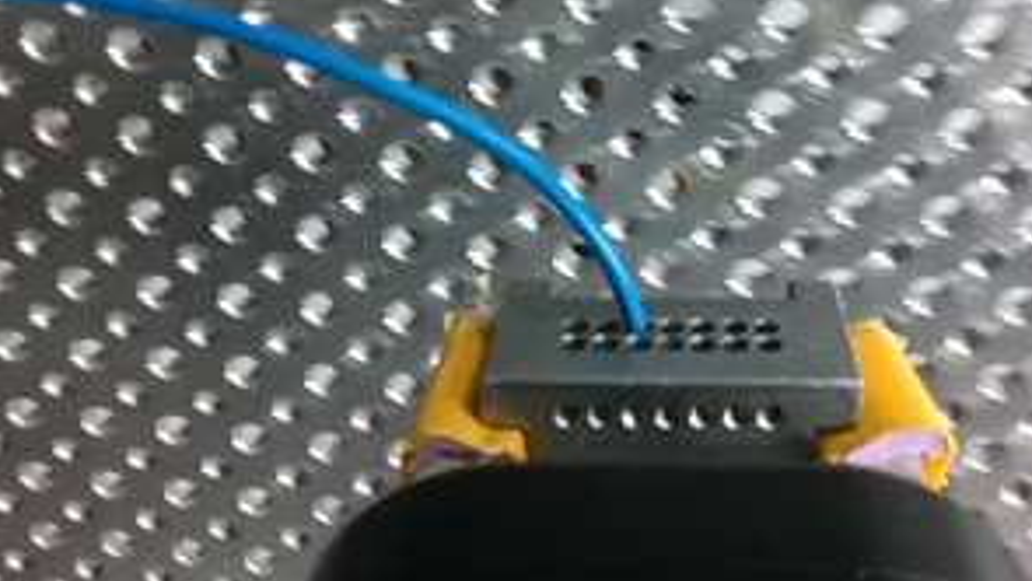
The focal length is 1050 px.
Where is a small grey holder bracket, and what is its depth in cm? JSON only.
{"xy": [718, 390], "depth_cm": 11.2}
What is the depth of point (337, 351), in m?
0.256
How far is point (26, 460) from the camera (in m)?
0.277
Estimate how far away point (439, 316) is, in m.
0.249
